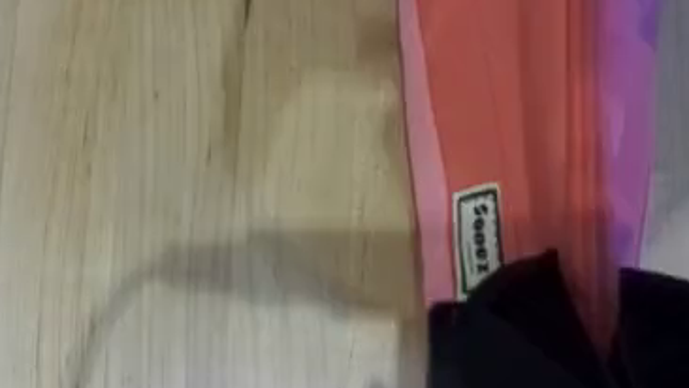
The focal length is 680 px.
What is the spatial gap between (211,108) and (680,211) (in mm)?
190

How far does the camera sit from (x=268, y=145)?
27.8cm

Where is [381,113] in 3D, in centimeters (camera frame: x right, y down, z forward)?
(1.5, -3.2, 27.7)

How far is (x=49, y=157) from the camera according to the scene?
28.5 centimetres

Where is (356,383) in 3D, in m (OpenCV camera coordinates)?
(0.005, 0.072, 0.256)

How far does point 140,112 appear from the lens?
0.29 metres

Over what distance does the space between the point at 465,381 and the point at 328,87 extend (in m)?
0.18

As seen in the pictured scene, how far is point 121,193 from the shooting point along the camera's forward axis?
0.28 metres

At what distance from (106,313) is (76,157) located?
0.207 feet

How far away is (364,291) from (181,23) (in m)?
0.13

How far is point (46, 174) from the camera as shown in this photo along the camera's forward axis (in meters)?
0.28

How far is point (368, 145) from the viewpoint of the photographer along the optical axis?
0.901 feet

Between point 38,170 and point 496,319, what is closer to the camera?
point 496,319

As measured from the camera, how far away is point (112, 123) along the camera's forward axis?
286 millimetres

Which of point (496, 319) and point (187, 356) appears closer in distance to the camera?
point (496, 319)

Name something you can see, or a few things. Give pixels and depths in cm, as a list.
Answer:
- fabric [499, 80]: 21.0 cm

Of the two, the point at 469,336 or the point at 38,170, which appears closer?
the point at 469,336

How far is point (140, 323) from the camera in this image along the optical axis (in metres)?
0.27
